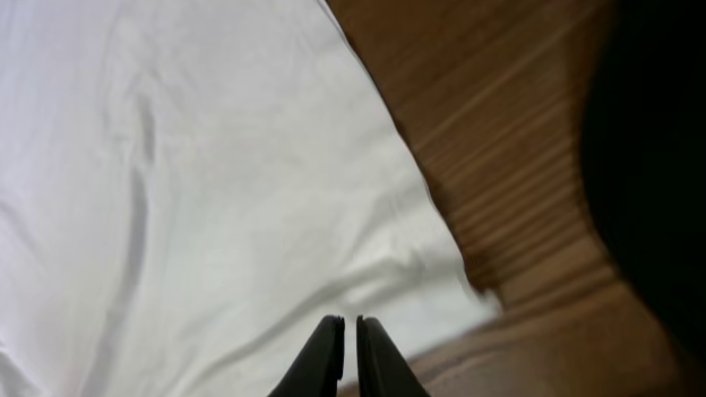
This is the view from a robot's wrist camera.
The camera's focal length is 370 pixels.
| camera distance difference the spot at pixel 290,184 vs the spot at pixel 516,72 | 2.5 inches |
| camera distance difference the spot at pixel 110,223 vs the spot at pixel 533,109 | 5.3 inches |
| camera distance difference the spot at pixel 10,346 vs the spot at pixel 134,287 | 4.0 inches |
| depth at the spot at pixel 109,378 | 15.9 inches |
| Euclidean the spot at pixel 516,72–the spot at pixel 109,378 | 19.5 inches |
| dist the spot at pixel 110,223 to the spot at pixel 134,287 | 2.6 inches |
